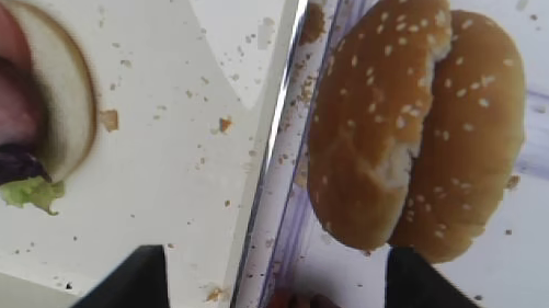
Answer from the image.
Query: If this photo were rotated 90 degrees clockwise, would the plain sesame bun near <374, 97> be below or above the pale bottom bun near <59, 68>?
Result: below
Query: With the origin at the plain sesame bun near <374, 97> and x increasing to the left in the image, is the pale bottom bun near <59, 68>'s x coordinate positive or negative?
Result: positive
